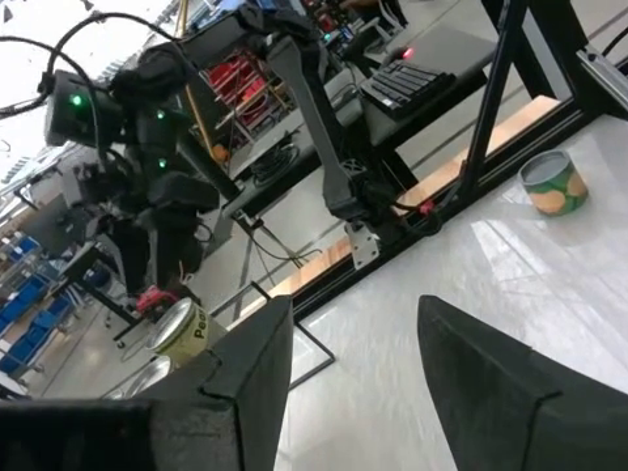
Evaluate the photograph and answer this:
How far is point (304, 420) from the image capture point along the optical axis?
1.879 ft

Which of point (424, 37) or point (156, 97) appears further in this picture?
point (424, 37)

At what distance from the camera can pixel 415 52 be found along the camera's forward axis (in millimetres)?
1294

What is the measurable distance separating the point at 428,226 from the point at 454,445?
625 millimetres

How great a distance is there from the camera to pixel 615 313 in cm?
39.3

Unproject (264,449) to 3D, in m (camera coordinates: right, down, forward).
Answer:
(-0.009, 0.038, 0.075)

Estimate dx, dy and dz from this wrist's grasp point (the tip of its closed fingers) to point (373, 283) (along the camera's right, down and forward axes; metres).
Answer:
(0.087, 0.059, 0.589)

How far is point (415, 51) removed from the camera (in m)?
1.308

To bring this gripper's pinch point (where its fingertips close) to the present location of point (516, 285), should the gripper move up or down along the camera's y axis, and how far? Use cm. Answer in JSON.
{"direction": "down", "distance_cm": 3.9}

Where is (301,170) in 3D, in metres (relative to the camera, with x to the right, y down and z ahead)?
(-0.030, -0.160, 1.050)

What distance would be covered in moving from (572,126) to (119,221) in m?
0.638

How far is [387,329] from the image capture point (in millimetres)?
595

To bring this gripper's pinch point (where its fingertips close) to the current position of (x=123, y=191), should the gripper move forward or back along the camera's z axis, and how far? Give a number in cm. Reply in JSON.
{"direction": "forward", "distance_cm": 33.0}

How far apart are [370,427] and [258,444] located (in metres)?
0.467

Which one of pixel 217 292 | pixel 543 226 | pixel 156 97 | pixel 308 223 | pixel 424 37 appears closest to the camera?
pixel 156 97

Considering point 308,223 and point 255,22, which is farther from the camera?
point 308,223

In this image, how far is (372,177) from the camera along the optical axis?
67.7 centimetres

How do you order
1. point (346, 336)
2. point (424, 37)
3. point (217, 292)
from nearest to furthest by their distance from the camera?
point (346, 336) → point (424, 37) → point (217, 292)

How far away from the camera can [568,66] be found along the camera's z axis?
1.920ft

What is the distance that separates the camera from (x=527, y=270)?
50.0cm

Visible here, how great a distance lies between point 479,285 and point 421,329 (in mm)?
474

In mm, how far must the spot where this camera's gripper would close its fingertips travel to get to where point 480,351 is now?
40

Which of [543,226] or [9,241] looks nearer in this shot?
[543,226]

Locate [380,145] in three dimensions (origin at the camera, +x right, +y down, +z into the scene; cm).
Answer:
(15.7, -21.3, 100.8)

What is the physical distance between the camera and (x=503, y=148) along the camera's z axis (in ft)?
2.295

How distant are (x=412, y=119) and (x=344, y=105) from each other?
0.759ft

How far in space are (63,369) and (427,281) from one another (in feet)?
19.042
